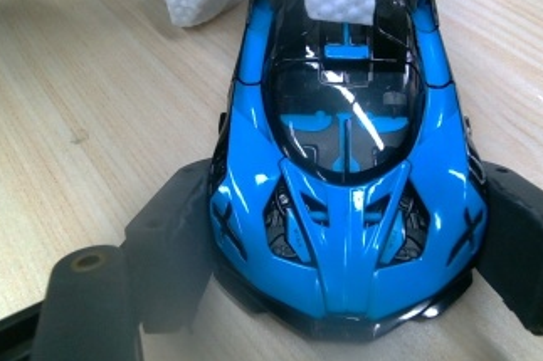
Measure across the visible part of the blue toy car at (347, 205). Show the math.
Physical size ≈ 7.0 cm
Edges: (347, 24), (347, 336)
Apparent size = 336 − 24 = 312 px
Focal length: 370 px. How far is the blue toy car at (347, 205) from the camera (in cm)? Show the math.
Depth = focal length × physical size / apparent size = 370 × 7.0 / 312 = 8.3 cm
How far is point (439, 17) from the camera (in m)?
0.152
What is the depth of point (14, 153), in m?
0.121
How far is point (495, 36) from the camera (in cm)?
14.6
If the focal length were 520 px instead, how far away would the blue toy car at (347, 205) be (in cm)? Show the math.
Depth = focal length × physical size / apparent size = 520 × 7.0 / 312 = 11.7 cm
